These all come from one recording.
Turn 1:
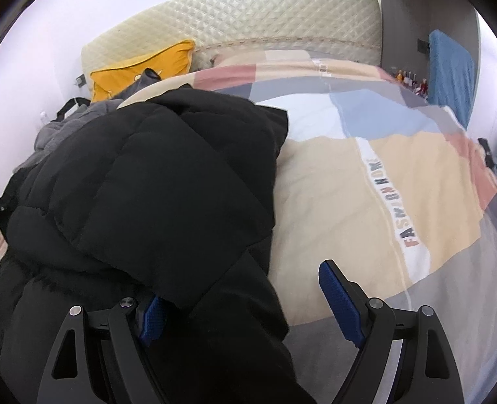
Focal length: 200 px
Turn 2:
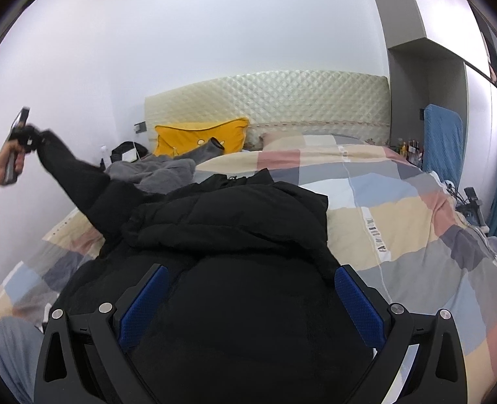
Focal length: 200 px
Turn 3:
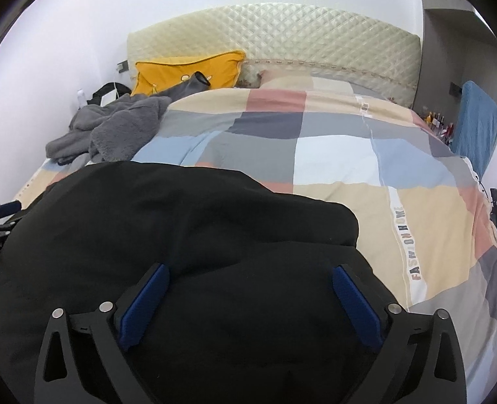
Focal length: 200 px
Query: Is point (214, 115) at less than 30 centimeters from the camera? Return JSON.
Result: {"answer": false}
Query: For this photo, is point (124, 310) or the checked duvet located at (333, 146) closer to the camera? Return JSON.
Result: {"answer": "point (124, 310)"}
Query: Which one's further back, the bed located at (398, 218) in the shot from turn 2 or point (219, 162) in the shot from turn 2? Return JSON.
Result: {"answer": "point (219, 162) in the shot from turn 2"}
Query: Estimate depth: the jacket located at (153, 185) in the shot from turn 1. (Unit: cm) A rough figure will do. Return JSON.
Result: {"answer_cm": 9}
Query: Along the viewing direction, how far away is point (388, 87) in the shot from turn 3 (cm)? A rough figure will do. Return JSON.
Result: {"answer_cm": 75}
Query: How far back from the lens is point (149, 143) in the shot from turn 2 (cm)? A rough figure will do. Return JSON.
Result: {"answer_cm": 153}
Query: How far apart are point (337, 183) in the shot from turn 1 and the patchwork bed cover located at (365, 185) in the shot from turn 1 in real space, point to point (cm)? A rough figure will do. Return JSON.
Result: {"answer_cm": 4}
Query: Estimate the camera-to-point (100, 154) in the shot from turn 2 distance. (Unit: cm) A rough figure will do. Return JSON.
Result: {"answer_cm": 136}
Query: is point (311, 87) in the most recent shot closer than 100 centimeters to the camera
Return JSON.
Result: {"answer": true}
